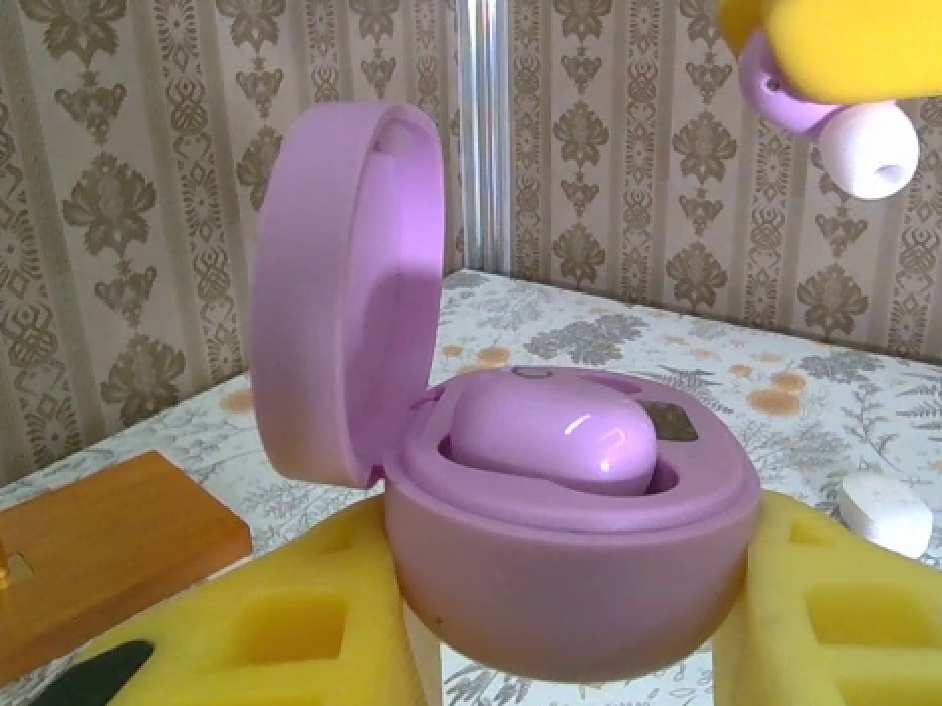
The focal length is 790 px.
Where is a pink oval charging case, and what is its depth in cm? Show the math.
Pixel: (553, 581)
Opposite edges: (264, 203), (695, 648)
Apparent size = √((695 - 264)² + (648 - 203)²) = 620 px
Real size ≈ 5.6 cm
Depth = focal length × real size / apparent size = 790 × 5.6 / 620 = 7.1 cm
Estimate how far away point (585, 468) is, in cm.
7.3
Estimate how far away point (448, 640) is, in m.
0.07
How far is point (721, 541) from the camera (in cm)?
7.0
